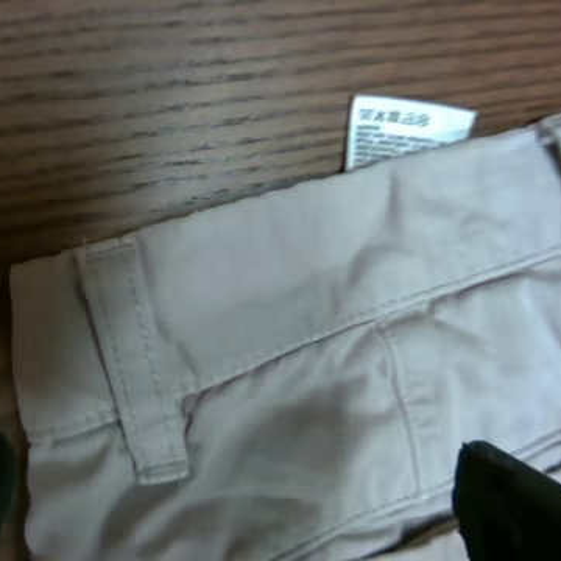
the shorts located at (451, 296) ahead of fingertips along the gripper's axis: 0.062m
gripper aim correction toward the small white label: Right: 0.045m; up: 0.050m
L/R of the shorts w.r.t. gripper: Right
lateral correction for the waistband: Left
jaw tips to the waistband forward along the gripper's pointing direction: 0.041m
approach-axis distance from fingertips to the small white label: 0.071m
